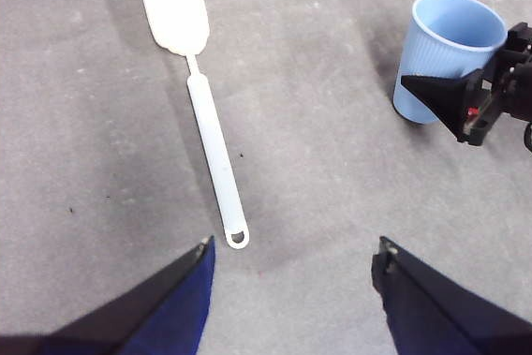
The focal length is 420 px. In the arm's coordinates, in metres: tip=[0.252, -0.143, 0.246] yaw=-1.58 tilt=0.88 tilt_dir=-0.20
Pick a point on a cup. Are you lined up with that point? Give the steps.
Cup: pixel (450, 44)
Going straight down, the gripper lands at: (231, 349)
Error right in the picture: about 0.158 m
Error up in the picture: about 0.227 m
Picture right, in the arm's axes = (cos(yaw), sin(yaw)) = (cos(-1.58), sin(-1.58)) = (-0.009, -1.000)
Picture up, in the arm's axes = (-sin(yaw), cos(yaw)) = (1.000, -0.009)
Move = error right * picture right + error up * picture up = 0.158 * (-0.009, -1.000) + 0.227 * (1.000, -0.009) = (0.226, -0.160) m
Target = tip + move = (0.252, -0.143) + (0.226, -0.160) = (0.478, -0.303) m
Length of the move = sqrt(0.226^2 + (-0.160)^2) = 0.277 m
Lined up (within 0.02 m)? 0.277 >= 0.02, so no
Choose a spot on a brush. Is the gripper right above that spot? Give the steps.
Brush: pixel (211, 142)
Going straight down, the gripper lands at: (231, 349)
Error right in the picture: about -0.031 m
Error up in the picture: about 0.167 m
Picture right, in the arm's axes = (cos(yaw), sin(yaw)) = (cos(-1.58), sin(-1.58)) = (-0.009, -1.000)
Picture up, in the arm's axes = (-sin(yaw), cos(yaw)) = (1.000, -0.009)
Move = error right * picture right + error up * picture up = -0.031 * (-0.009, -1.000) + 0.167 * (1.000, -0.009) = (0.167, 0.029) m
Target = tip + move = (0.252, -0.143) + (0.167, 0.029) = (0.419, -0.114) m
Length of the move = sqrt(0.167^2 + 0.029^2) = 0.169 m
Lined up (within 0.02 m)? 0.169 >= 0.02, so no
